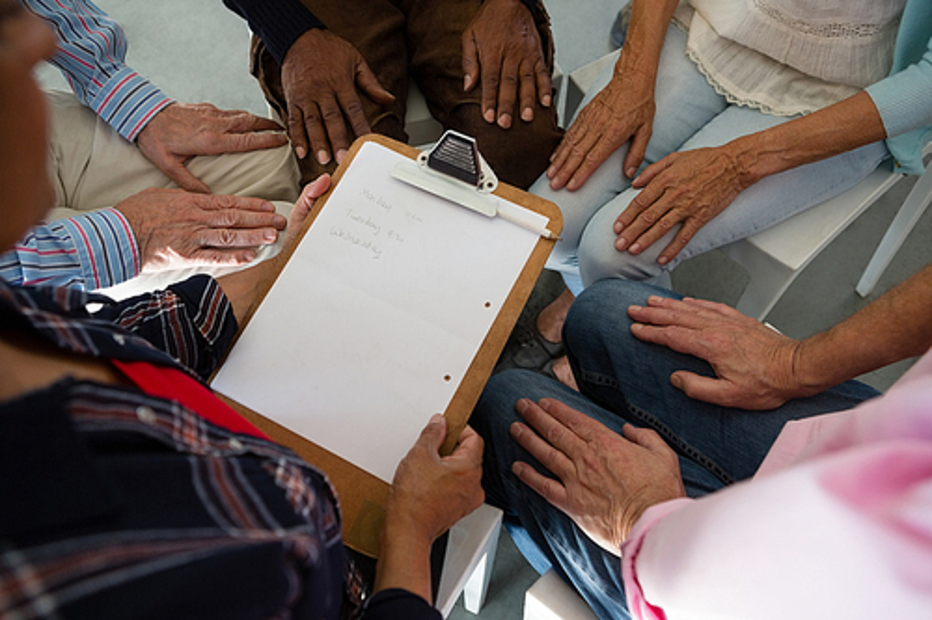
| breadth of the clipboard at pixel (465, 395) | 21 cm |
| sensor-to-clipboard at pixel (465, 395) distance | 60 cm |
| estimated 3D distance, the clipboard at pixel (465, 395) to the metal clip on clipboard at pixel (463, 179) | 22 cm |
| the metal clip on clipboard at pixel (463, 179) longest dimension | 16 cm |
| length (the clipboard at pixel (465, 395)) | 33 cm |
